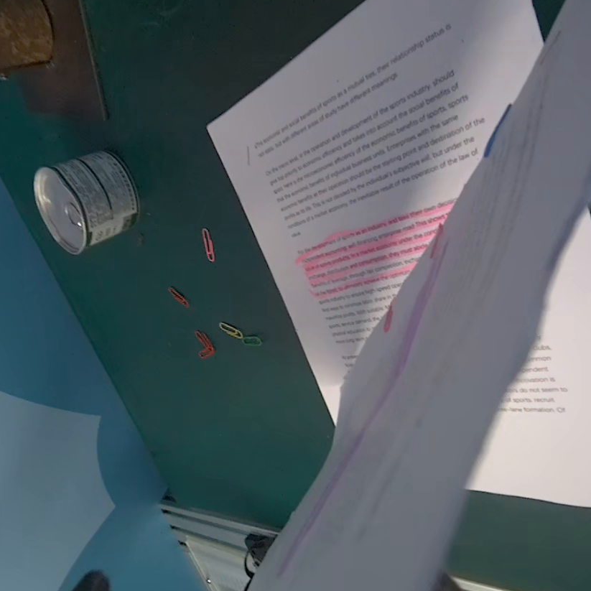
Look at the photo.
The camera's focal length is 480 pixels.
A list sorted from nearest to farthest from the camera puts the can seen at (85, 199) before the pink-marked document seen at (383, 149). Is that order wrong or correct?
wrong

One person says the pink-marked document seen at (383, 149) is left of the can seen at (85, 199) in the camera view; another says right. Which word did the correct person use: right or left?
right

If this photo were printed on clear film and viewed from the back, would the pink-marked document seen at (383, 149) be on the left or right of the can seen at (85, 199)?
left

